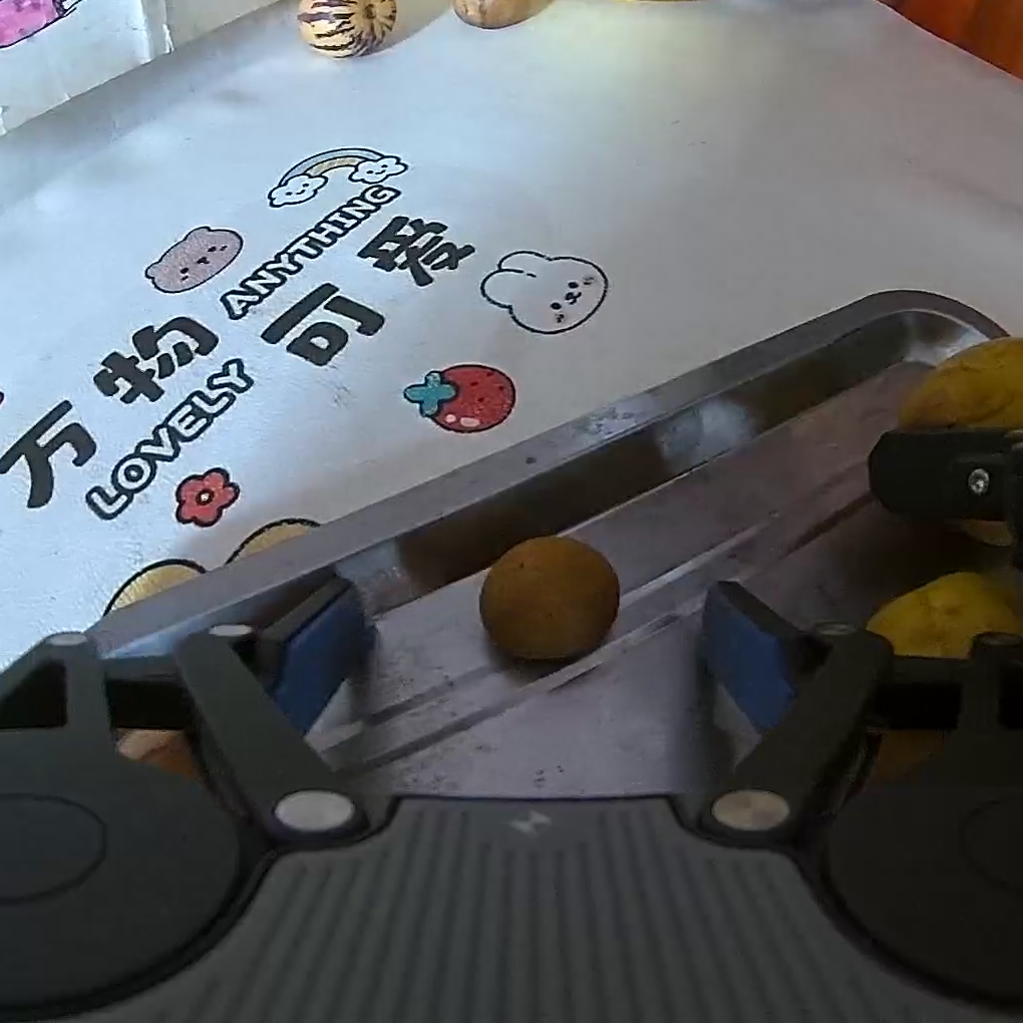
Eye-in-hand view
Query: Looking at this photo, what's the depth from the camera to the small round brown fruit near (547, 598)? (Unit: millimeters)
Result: 152 millimeters
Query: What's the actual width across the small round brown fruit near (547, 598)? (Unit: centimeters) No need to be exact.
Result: 3 centimeters
